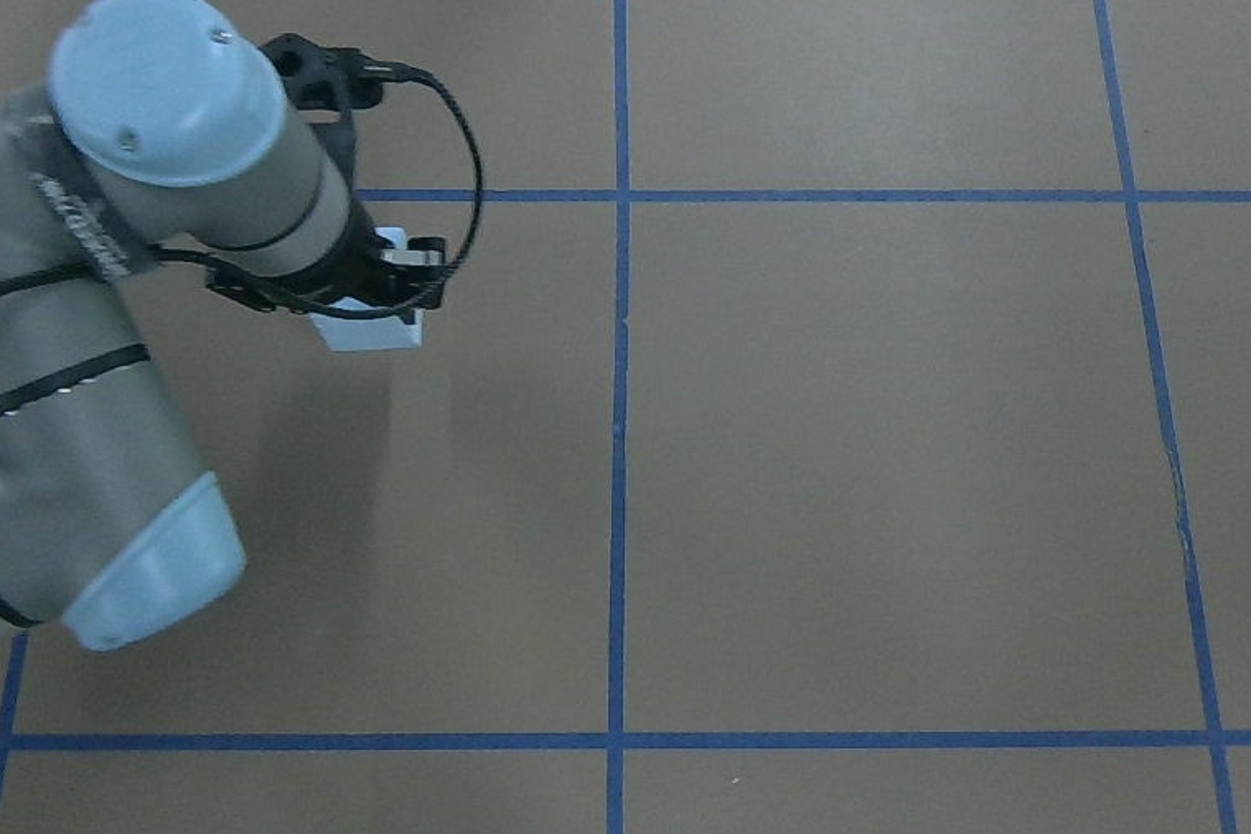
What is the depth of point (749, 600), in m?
0.793
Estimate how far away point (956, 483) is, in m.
0.822
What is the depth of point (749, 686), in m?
0.772
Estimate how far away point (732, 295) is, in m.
0.870
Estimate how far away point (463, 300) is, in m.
0.867
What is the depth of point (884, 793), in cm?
74.9
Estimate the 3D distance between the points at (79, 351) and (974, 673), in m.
0.591
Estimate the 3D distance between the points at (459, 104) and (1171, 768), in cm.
70.2
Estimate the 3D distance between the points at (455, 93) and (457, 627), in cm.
41.6
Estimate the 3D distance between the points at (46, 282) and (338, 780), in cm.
42.4
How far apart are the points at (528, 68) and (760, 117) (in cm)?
19.3
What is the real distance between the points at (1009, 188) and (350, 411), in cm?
53.1
